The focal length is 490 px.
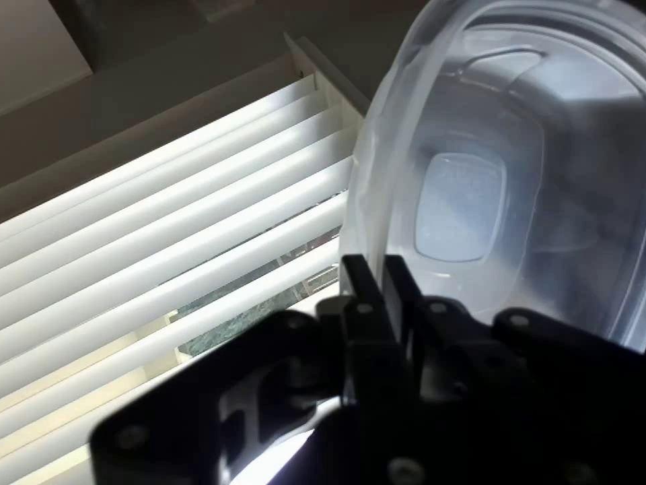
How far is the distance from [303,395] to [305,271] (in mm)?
884

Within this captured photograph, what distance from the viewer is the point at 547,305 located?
0.778 ft

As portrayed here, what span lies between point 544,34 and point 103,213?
112.0 centimetres

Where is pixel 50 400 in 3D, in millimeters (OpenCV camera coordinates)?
(-543, 315, 945)

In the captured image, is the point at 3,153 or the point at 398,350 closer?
the point at 398,350

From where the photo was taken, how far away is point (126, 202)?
1146 mm

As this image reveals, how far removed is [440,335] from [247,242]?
0.97m

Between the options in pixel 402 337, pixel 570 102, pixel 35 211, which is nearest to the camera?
pixel 402 337

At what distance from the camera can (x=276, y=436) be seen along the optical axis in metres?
0.12

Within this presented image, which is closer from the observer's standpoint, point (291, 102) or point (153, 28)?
point (291, 102)

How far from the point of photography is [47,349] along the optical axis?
986 mm

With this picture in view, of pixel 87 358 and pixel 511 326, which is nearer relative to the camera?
pixel 511 326

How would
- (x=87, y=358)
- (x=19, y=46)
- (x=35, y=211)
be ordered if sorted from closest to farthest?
(x=87, y=358)
(x=35, y=211)
(x=19, y=46)

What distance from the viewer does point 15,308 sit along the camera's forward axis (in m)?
1.04

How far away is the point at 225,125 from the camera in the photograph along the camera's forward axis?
1.19 meters

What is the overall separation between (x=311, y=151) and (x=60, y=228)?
24.51 inches

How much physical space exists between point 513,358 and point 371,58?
1161 mm

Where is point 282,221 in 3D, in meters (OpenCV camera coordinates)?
(-0.090, -0.045, 1.091)

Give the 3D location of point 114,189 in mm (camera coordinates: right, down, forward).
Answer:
(-500, -127, 1152)

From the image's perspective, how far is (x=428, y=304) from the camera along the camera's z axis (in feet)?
0.43

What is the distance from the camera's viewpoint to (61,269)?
42.21 inches

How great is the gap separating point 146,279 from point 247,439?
100.5cm

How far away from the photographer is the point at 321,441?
0.09 metres
